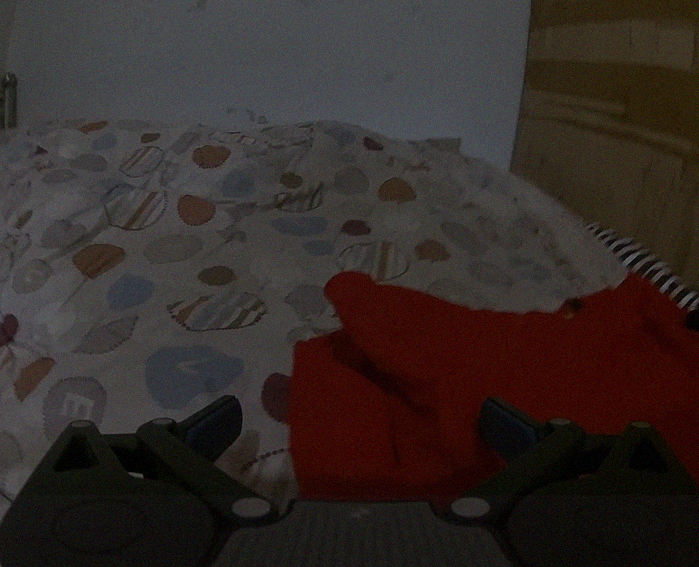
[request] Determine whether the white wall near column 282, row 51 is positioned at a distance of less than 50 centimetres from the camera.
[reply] no
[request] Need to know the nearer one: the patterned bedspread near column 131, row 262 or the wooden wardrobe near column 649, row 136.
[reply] the patterned bedspread
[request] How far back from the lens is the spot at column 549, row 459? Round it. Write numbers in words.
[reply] seven centimetres
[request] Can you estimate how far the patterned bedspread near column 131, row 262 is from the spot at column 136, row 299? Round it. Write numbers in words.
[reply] seven centimetres
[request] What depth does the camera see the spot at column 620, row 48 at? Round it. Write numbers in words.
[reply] seventy-seven centimetres
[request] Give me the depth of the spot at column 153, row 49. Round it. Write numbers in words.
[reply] one hundred eight centimetres
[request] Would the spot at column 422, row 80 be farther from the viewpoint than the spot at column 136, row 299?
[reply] yes
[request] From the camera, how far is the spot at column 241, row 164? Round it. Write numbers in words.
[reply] fifty-one centimetres
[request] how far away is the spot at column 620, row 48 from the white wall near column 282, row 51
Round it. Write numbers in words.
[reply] one hundred nineteen centimetres
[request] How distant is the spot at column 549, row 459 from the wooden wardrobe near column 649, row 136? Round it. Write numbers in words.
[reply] one hundred sixteen centimetres
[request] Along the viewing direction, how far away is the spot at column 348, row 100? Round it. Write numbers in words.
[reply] one hundred thirty-two centimetres
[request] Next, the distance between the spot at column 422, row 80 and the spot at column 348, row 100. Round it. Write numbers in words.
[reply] thirty-one centimetres
